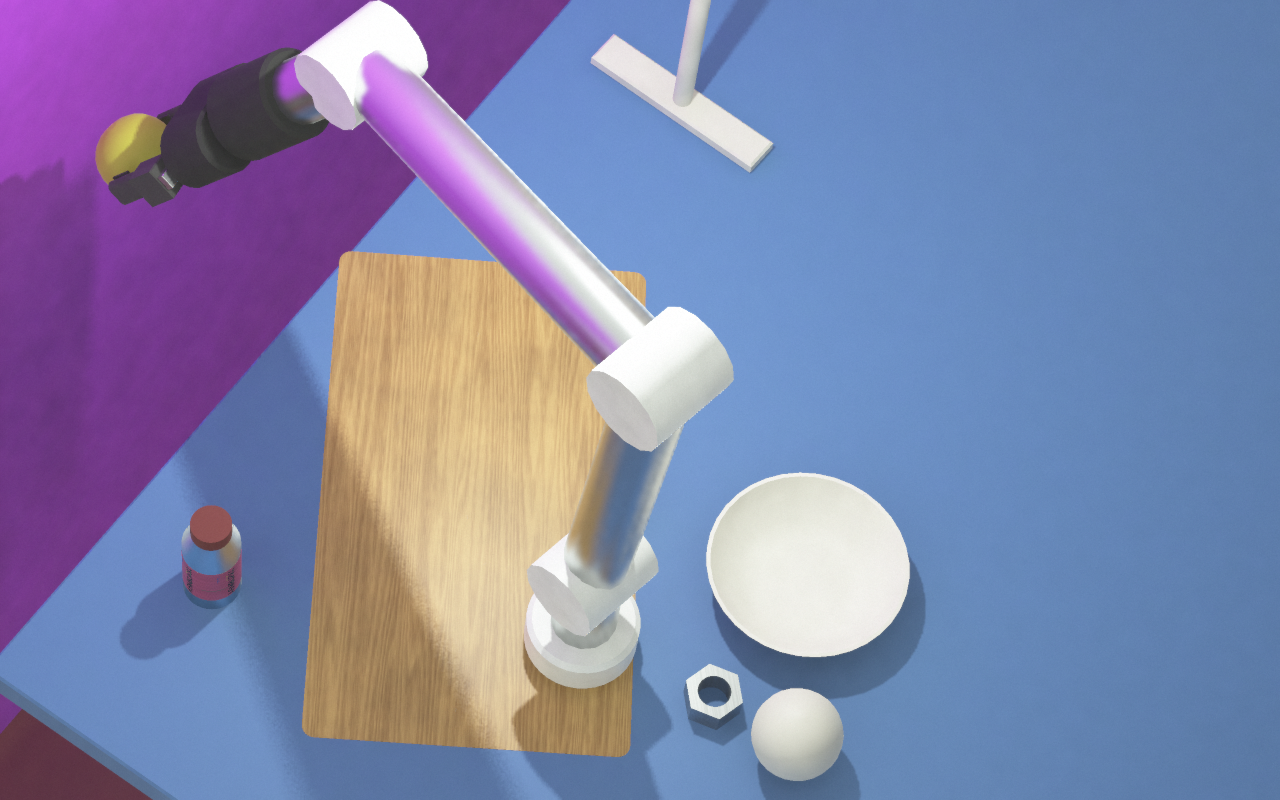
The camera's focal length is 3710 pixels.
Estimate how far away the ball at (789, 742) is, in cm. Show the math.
Real size: about 6.5 cm
Opposite edges: (765, 767), (829, 702)
Size in pixels = sqrt((829 - 765)^2 + (767 - 702)^2) = 91 px
Distance from the camera = focal length * real size / size in pixels = 3710 * 6.5 / 91 = 265.0 cm
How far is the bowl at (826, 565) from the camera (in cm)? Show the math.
Real size: about 15.1 cm
Opposite edges: (706, 565), (908, 565)
Size in pixels = 908 - 706 = 202 px
Distance from the camera = focal length * real size / size in pixels = 3710 * 15.1 / 202 = 277.3 cm
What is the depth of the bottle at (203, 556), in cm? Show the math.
Real size: about 4.2 cm
Opposite edges: (182, 558), (241, 555)
Size in pixels = sqrt((241 - 182)^2 + (558 - 555)^2) = 59 px
Distance from the camera = focal length * real size / size in pixels = 3710 * 4.2 / 59 = 264.1 cm
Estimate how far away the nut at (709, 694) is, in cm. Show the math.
Real size: about 4.3 cm
Opposite edges: (685, 685), (740, 707)
Size in pixels = sqrt((740 - 685)^2 + (707 - 685)^2) = 59 px
Distance from the camera = focal length * real size / size in pixels = 3710 * 4.3 / 59 = 270.4 cm
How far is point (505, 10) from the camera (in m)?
3.78
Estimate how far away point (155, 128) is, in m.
2.77
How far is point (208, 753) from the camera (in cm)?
266.5
